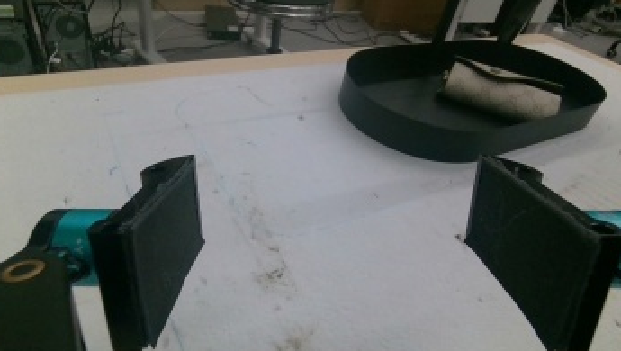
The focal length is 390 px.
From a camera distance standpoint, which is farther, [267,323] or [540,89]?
[540,89]

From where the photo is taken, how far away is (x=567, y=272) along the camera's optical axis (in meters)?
0.074

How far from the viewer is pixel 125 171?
244 mm

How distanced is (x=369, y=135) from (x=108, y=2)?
2.218 metres

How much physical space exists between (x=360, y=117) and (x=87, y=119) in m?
0.208

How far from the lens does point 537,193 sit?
8.3 cm

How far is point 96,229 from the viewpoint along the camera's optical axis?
69 mm

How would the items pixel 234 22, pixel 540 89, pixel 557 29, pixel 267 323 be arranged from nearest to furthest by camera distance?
pixel 267 323, pixel 540 89, pixel 234 22, pixel 557 29

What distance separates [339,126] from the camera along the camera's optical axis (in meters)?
0.326

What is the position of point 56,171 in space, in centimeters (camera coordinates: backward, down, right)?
(-23.5, -0.2, -15.6)

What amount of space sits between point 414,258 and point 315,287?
0.063 m

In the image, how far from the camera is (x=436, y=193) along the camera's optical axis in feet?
0.901

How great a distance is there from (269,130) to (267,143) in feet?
0.057

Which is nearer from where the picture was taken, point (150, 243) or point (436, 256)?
point (150, 243)

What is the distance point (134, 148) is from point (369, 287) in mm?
180

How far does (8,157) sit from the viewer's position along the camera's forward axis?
0.784 feet

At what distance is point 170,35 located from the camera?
79.49 inches

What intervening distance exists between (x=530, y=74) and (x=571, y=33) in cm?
360.4

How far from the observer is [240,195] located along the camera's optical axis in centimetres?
24.4

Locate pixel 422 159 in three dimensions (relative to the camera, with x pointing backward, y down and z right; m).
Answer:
(-0.306, -0.013, 0.086)

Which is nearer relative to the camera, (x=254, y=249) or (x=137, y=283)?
(x=137, y=283)

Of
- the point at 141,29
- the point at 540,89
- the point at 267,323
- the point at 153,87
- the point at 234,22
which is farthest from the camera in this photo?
the point at 234,22

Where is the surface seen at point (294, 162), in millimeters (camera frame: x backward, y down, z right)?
(-279, -9, -12)
